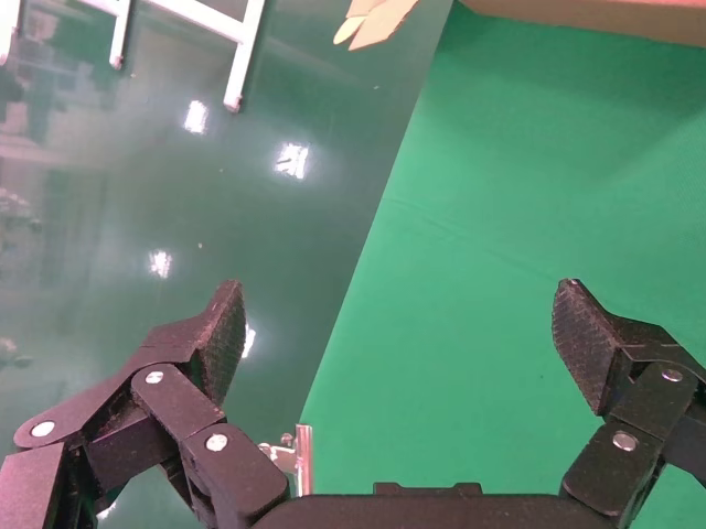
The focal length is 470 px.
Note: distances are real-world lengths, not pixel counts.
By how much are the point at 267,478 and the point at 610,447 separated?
0.191 ft

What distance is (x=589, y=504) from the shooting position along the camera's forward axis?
71 mm

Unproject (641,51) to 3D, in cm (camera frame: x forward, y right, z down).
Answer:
(22.7, 13.8, -10.2)

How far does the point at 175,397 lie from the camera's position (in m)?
0.096

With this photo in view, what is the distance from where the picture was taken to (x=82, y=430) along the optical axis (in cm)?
9.2

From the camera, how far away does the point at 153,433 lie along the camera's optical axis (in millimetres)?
99

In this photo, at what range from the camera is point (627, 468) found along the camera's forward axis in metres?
0.077

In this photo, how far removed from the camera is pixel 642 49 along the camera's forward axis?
0.227m

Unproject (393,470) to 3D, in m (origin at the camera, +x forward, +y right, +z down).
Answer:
(0.328, 0.028, 0.143)

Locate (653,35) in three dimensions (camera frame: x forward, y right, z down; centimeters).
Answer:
(22.2, 14.0, -10.7)

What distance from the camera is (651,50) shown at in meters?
0.225

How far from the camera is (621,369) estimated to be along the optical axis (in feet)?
0.373

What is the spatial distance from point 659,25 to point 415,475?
285 mm

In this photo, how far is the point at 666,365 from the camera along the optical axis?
0.342 feet
